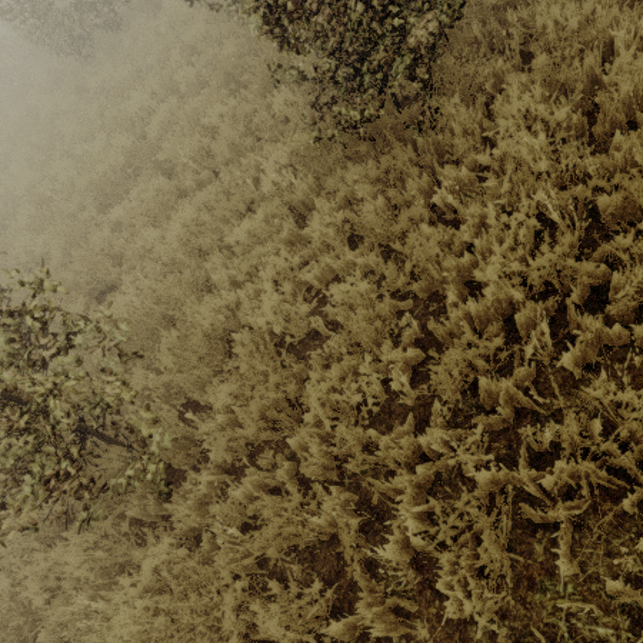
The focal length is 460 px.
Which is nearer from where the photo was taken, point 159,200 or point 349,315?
point 349,315

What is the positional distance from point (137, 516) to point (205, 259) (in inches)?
127

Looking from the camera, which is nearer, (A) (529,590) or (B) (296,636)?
(A) (529,590)

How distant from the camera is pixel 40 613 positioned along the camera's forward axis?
4.70 m

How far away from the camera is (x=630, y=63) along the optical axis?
12.7 ft

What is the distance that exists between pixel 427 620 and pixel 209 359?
10.8 feet

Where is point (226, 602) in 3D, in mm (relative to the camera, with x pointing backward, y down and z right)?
(-3236, 1977, -647)

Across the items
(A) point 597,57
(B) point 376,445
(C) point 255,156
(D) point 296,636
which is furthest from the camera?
(C) point 255,156

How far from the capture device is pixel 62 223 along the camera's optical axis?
8483 mm

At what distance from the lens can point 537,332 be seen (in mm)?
3256

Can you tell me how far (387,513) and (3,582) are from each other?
13.3ft

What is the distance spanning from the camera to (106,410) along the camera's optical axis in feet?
13.7

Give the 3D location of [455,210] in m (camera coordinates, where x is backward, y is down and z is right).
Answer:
(-4.57, -1.12, 1.38)

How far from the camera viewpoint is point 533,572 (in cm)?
272

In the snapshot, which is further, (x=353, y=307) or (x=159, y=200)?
(x=159, y=200)

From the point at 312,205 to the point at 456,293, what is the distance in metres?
2.61

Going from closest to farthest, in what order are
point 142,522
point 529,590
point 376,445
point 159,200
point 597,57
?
point 529,590
point 376,445
point 597,57
point 142,522
point 159,200

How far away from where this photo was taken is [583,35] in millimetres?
4275

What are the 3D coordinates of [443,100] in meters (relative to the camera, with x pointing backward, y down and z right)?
(-5.20, -2.52, 1.43)

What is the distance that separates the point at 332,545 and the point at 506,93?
181 inches

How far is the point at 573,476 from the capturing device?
8.90ft

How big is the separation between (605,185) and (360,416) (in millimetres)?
2718

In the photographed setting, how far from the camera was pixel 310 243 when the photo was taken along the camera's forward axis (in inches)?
221
